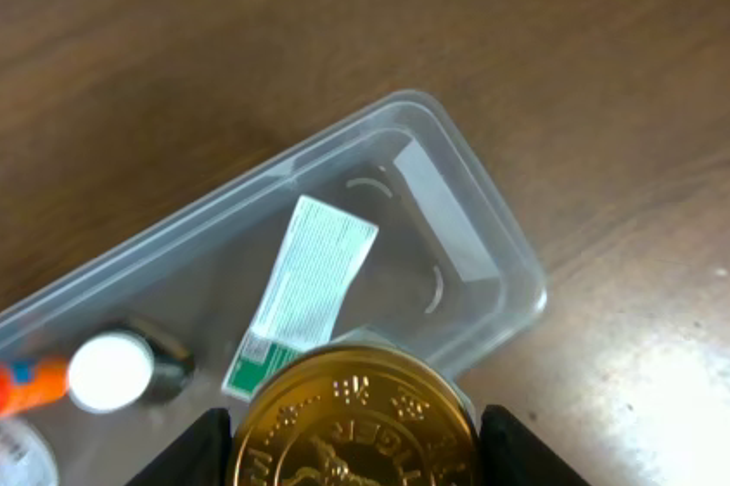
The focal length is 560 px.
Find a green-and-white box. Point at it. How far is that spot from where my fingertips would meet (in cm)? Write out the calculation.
Where the fingertips would meet: at (356, 436), depth ≈ 9.5 cm
Green-and-white box: at (310, 293), depth ≈ 32.4 cm
Ahead = object depth - fingertip depth = 32.4 - 9.5 = 22.9 cm
Right of the fingertips ≈ -2.9 cm
Down from the fingertips ≈ -0.2 cm
Distance = √(ahead² + right² + down²) = √(22.9² + (-2.9)² + (-0.2)²) = 23.1 cm
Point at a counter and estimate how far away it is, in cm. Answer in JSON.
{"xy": [706, 116], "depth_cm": 42.0}
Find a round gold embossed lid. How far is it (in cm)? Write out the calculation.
Position in the image: (352, 441)
Edges: (236, 445), (476, 445)
Size in the image = 476 - 236 = 240 px
True size ≈ 3.7 cm
Distance from the camera = focal length × true size / size in the image = 560 × 3.7 / 240 = 8.6 cm
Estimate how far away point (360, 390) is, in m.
0.087
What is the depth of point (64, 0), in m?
0.359
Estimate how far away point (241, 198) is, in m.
0.282
